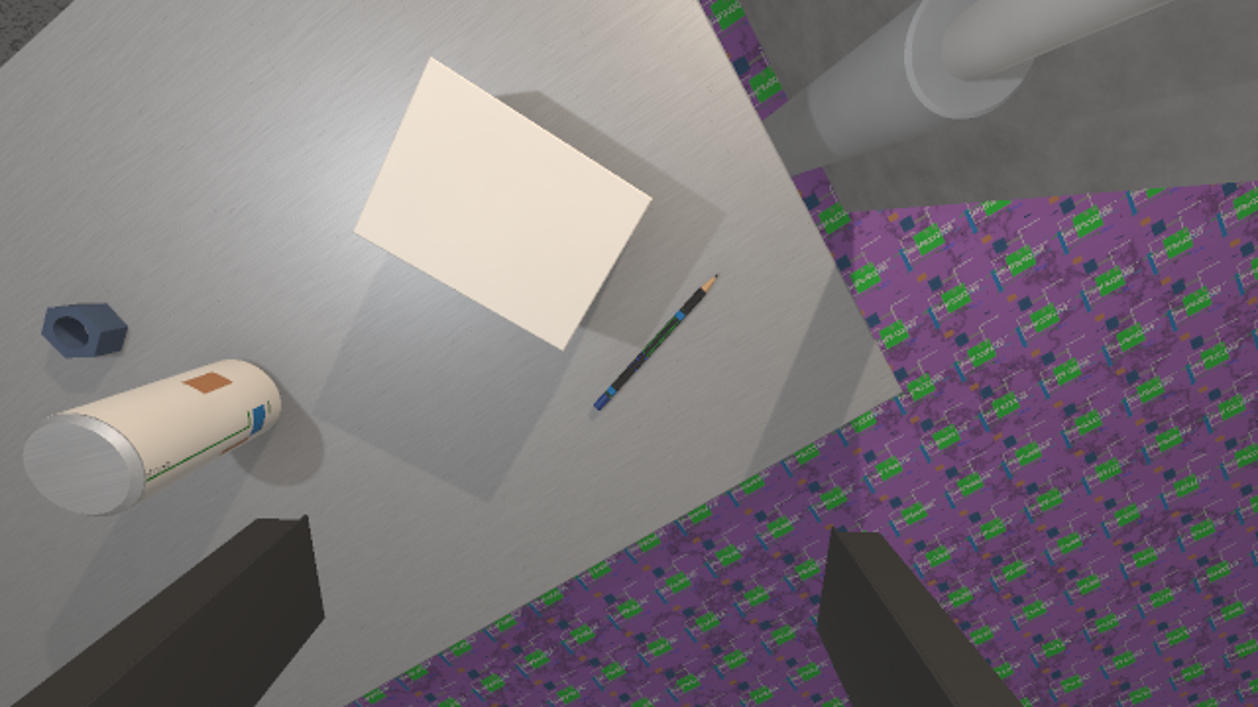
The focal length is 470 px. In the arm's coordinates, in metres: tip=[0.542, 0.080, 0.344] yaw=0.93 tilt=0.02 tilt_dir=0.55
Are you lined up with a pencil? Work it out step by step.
Pencil: pixel (653, 344)
Spot straight below the gripper: (610, 311)
Gap right in the picture ≈ 0.034 m
Gap up in the picture ≈ -0.024 m
Picture right, in the arm's axes = (cos(yaw), sin(yaw)) = (cos(0.93), sin(0.93)) = (0.598, 0.802)
Picture up, in the arm's axes = (-sin(yaw), cos(yaw)) = (-0.802, 0.598)
Move = gap right * picture right + gap up * picture up = 0.034 * (0.598, 0.802) + (-0.024) * (-0.802, 0.598) = (0.040, 0.013) m
Goal = tip + move = (0.542, 0.080) + (0.040, 0.013) = (0.582, 0.093) m
Length of the move = sqrt(0.040^2 + 0.013^2) = 0.042 m
Lined up (within 0.02 m)? 0.042 >= 0.02, so no
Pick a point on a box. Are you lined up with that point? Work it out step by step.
Box: pixel (498, 207)
Spot straight below the gripper: (610, 311)
Gap right in the picture ≈ -0.063 m
Gap up in the picture ≈ 0.075 m
Picture right, in the arm's axes = (cos(yaw), sin(yaw)) = (cos(0.93), sin(0.93)) = (0.598, 0.802)
Picture up, in the arm's axes = (-sin(yaw), cos(yaw)) = (-0.802, 0.598)
Move = gap right * picture right + gap up * picture up = -0.063 * (0.598, 0.802) + 0.075 * (-0.802, 0.598) = (-0.098, -0.006) m
Goal = tip + move = (0.542, 0.080) + (-0.098, -0.006) = (0.444, 0.074) m
Length of the move = sqrt((-0.098)^2 + (-0.006)^2) = 0.098 m
Lined up (within 0.02 m)? 0.098 >= 0.02, so no
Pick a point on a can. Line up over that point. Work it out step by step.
Can: pixel (148, 436)
Spot straight below the gripper: (610, 311)
Gap right in the picture ≈ -0.271 m
Gap up in the picture ≈ -0.061 m
Picture right, in the arm's axes = (cos(yaw), sin(yaw)) = (cos(0.93), sin(0.93)) = (0.598, 0.802)
Picture up, in the arm's axes = (-sin(yaw), cos(yaw)) = (-0.802, 0.598)
Move = gap right * picture right + gap up * picture up = -0.271 * (0.598, 0.802) + (-0.061) * (-0.802, 0.598) = (-0.113, -0.254) m
Goal = tip + move = (0.542, 0.080) + (-0.113, -0.254) = (0.429, -0.174) m
Length of the move = sqrt((-0.113)^2 + (-0.254)^2) = 0.278 m
Lined up before the move (within 0.02 m)? 0.278 >= 0.02, so no
